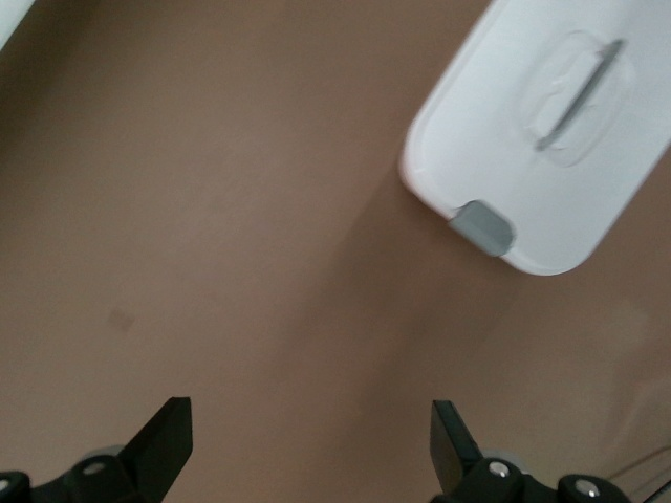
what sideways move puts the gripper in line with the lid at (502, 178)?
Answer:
The lateral move that lines the hand up with the lid at (502, 178) is 176 millimetres right.
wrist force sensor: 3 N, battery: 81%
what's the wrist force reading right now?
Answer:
3 N
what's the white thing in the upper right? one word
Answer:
Lid
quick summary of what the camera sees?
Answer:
A white plastic lid with a grey clip and handle sits on a plain brown surface, with the gripper's jaws showing along the bottom edge.
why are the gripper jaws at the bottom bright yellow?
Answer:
They aren't yellow, they're black.
